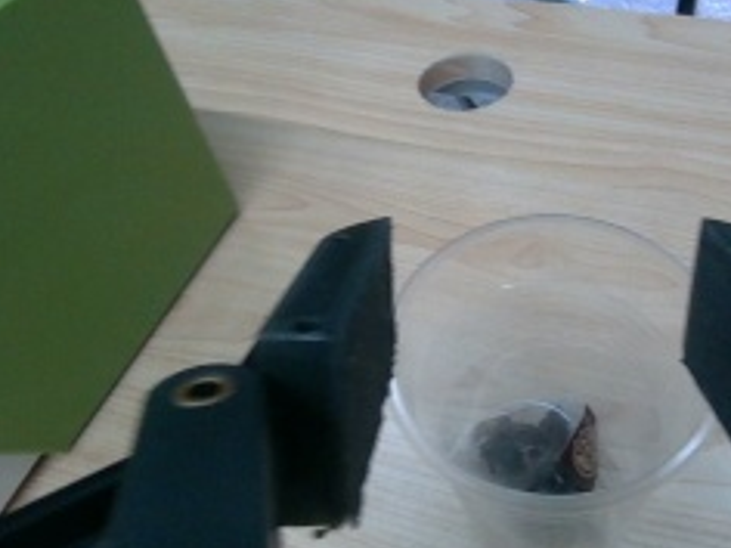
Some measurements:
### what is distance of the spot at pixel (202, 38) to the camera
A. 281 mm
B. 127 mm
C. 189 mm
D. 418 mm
D

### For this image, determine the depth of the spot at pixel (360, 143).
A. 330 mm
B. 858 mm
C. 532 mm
A

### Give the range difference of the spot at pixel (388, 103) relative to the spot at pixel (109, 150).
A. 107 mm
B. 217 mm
A

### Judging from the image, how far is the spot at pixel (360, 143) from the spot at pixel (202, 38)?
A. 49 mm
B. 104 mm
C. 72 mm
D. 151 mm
D

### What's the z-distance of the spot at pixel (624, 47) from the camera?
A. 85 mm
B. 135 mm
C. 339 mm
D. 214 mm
C

